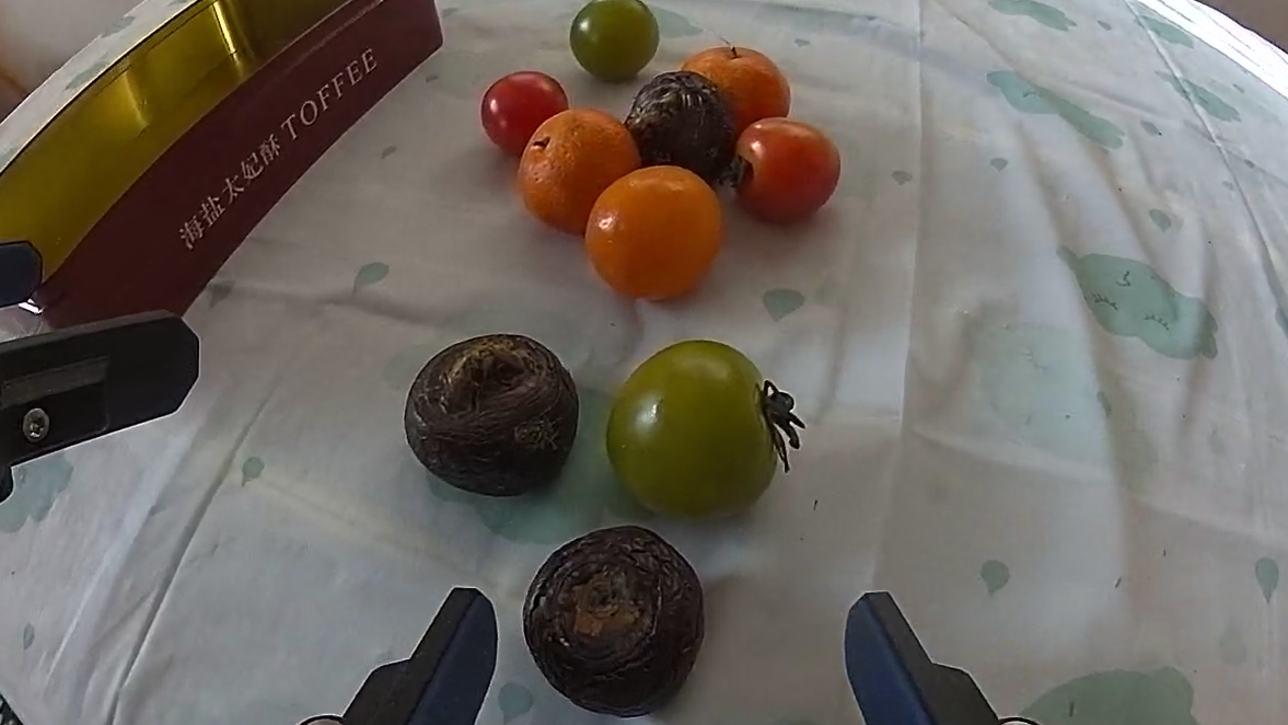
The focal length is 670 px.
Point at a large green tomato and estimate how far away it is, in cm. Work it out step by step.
Pixel: (692, 427)
Edges: (638, 503), (755, 366)
Size in pixels = √((755 − 638)² + (503 − 366)²) = 180 px
Physical size ≈ 3.6 cm
Distance = focal length × physical size / size in pixels = 670 × 3.6 / 180 = 13.4 cm
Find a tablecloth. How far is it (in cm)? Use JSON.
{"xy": [1049, 298], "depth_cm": 18.5}
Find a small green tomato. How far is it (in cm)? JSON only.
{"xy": [615, 33], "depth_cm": 22.9}
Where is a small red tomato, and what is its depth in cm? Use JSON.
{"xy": [521, 110], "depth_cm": 20.7}
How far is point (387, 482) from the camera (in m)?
0.156
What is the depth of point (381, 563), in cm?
14.5
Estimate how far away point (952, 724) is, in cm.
7.6
